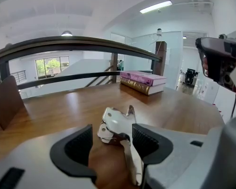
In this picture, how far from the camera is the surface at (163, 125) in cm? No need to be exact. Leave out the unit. 15
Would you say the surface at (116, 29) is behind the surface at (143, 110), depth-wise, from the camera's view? Yes.
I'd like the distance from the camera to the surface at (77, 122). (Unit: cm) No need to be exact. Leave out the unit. 15
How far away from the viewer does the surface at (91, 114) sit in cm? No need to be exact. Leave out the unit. 18
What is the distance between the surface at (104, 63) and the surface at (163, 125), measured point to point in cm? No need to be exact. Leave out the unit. 205
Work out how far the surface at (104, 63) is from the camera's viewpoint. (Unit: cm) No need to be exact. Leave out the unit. 190
